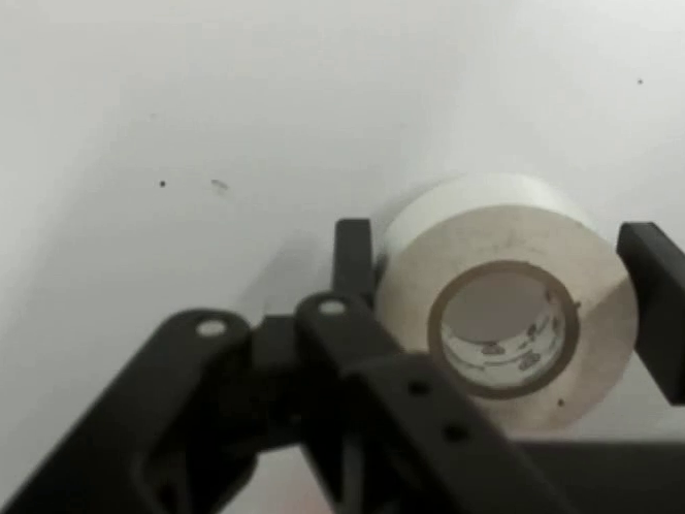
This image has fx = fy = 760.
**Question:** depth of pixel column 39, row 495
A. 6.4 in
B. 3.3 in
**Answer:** B.

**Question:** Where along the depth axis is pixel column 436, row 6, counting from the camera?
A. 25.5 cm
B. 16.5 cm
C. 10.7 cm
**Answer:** B.

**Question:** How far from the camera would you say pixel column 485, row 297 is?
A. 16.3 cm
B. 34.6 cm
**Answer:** A.

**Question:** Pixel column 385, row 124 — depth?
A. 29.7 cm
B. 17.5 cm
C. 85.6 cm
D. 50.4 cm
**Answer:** B.

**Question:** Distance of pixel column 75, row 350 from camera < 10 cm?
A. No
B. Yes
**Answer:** A.

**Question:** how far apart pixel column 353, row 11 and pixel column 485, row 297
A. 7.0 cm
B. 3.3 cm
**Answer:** A.

